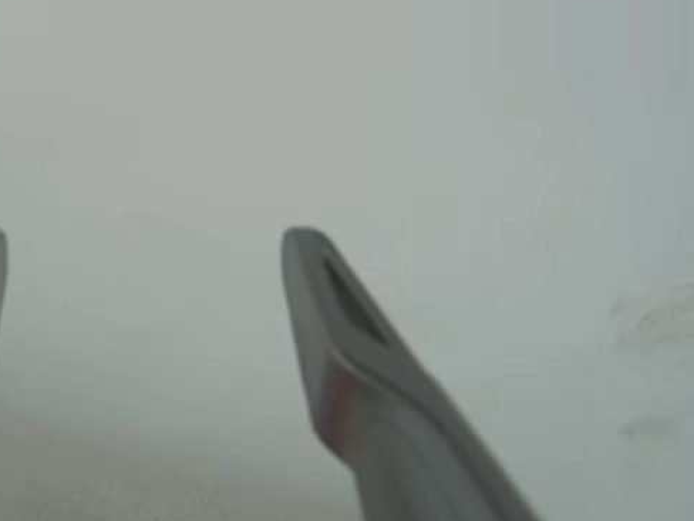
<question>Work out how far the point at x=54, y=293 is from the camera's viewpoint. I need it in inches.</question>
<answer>22.7</answer>
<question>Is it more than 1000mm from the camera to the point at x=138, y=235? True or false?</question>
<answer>false</answer>
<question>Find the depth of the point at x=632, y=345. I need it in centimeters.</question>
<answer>63.0</answer>
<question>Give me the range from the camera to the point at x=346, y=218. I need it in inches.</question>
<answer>22.7</answer>
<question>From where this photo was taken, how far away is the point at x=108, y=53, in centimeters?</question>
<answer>51.6</answer>
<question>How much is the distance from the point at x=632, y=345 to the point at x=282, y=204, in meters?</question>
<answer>0.294</answer>
